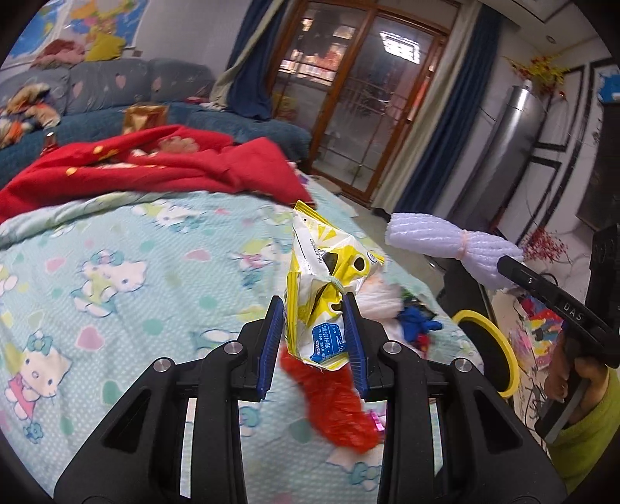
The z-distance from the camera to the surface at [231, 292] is 27.1 centimetres.
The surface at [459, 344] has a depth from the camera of 31.4 centimetres.
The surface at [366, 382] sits 6.3 centimetres from the camera.
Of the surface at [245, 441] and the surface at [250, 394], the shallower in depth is the surface at [250, 394].
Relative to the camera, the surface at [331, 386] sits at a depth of 18.1 centimetres.
